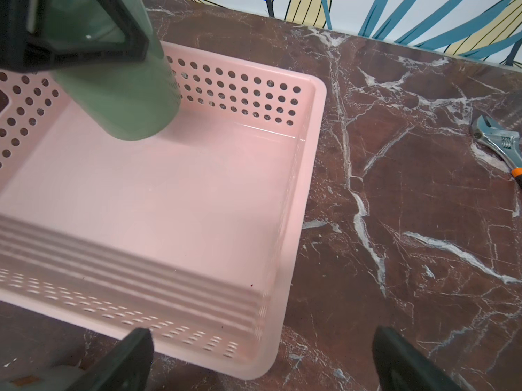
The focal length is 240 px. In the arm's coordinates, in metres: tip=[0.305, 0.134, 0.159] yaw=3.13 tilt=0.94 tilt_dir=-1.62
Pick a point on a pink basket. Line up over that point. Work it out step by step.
Pink basket: at (115, 235)
Spot straight below the gripper: (257, 337)
Offset right in the picture ≈ -0.152 m
Offset up in the picture ≈ 0.088 m
Picture right, in the arm's axes = (cos(yaw), sin(yaw)) = (cos(3.13), sin(3.13)) = (-1.000, 0.012)
Picture up, in the arm's axes = (-sin(yaw), cos(yaw)) = (-0.012, -1.000)
Move = offset right × picture right + offset up × picture up = -0.152 × (-1.000, 0.012) + 0.088 × (-0.012, -1.000) = (0.151, -0.090) m
New position = tip + move = (0.305, 0.134) + (0.151, -0.090) = (0.456, 0.044) m
Length of the move = √(0.151² + (-0.090)²) = 0.176 m
Lined up before the move (within 0.02 m)? 0.176 ≥ 0.02, so no
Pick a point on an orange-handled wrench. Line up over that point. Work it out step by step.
Orange-handled wrench: at (501, 140)
Spot straight below the gripper: (257, 337)
Offset right in the picture ≈ 0.331 m
Offset up in the picture ≈ 0.226 m
Picture right, in the arm's axes = (cos(yaw), sin(yaw)) = (cos(3.13), sin(3.13)) = (-1.000, 0.012)
Picture up, in the arm's axes = (-sin(yaw), cos(yaw)) = (-0.012, -1.000)
Move = offset right × picture right + offset up × picture up = 0.331 × (-1.000, 0.012) + 0.226 × (-0.012, -1.000) = (-0.334, -0.222) m
New position = tip + move = (0.305, 0.134) + (-0.334, -0.222) = (-0.029, -0.088) m
Length of the move = √((-0.334)² + (-0.222)²) = 0.401 m
Lined up before the move (within 0.02 m)? 0.401 ≥ 0.02, so no
